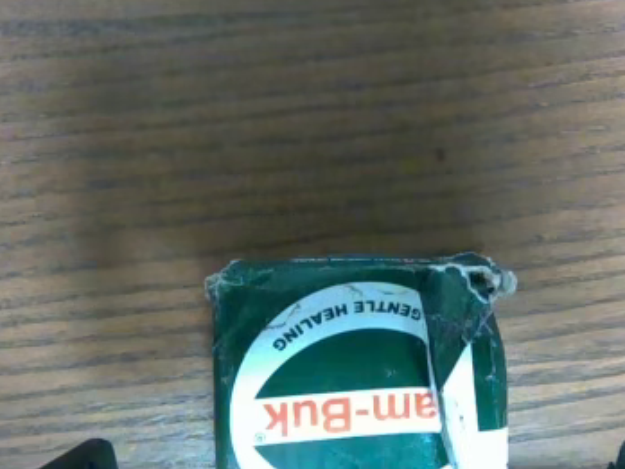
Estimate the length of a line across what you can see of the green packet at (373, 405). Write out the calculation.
Physical span ~ 6.0 cm
Edge pixels: (216, 403), (505, 408)
Span in pixels = sqrt((505 - 216)**2 + (408 - 403)**2) = 289 px
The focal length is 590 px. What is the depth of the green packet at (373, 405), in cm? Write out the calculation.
Depth = focal length * physical span / span in pixels = 590 * 6.0 / 289 = 12.2 cm
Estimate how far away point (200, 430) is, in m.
0.14
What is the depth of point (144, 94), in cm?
13.6
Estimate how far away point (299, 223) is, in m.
0.14
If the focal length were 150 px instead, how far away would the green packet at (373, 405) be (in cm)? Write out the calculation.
Depth = focal length * physical span / span in pixels = 150 * 6.0 / 289 = 3.1 cm
